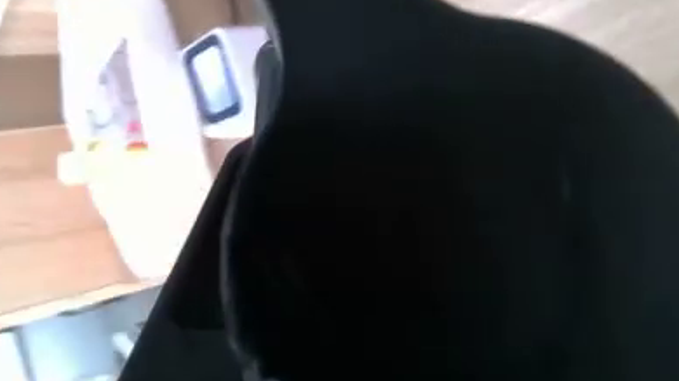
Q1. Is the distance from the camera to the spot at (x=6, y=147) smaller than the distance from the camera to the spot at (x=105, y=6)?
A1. Nope.

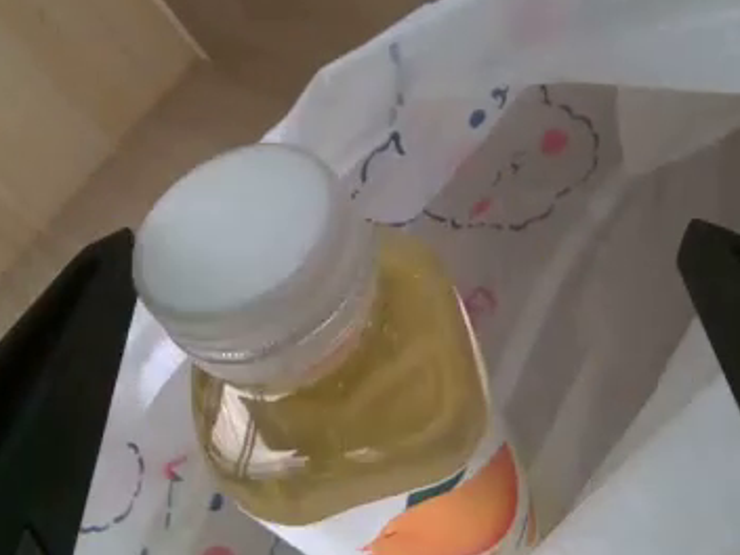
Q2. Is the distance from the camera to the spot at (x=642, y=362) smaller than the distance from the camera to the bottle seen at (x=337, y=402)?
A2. Nope.

